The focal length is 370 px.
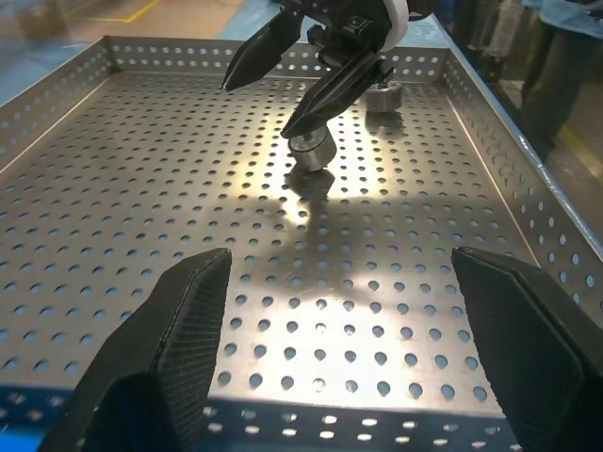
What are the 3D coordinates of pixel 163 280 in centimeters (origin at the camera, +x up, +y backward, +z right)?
(-1.1, -7.9, -3.0)

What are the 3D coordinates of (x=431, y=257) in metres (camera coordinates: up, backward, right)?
(-0.017, -0.231, 0.082)

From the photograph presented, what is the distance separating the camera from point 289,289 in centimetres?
21.3

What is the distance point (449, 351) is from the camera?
18.3 cm

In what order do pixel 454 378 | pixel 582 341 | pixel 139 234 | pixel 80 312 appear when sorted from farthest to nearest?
1. pixel 139 234
2. pixel 80 312
3. pixel 454 378
4. pixel 582 341

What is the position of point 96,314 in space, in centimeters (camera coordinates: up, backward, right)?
(-4.6, -19.9, -11.2)

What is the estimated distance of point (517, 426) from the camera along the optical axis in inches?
2.86

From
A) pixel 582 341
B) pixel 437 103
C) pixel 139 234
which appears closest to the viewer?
pixel 582 341

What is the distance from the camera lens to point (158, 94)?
401 mm

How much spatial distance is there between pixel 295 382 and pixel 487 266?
0.387 feet

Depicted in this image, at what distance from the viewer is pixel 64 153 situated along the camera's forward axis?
313mm

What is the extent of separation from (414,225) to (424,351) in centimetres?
9.6

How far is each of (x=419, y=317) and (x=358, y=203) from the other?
0.328 ft

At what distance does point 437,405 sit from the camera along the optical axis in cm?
16.4

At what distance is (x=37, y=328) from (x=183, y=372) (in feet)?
0.565

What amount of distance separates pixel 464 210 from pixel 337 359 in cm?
15.2

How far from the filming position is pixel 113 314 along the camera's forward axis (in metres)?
0.197

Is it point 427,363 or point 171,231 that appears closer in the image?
point 427,363

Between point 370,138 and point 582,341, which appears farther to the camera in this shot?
point 370,138

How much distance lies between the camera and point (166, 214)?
25.7 cm

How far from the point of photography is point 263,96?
15.79 inches

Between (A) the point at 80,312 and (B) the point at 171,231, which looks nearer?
(A) the point at 80,312

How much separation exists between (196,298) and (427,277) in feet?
0.571
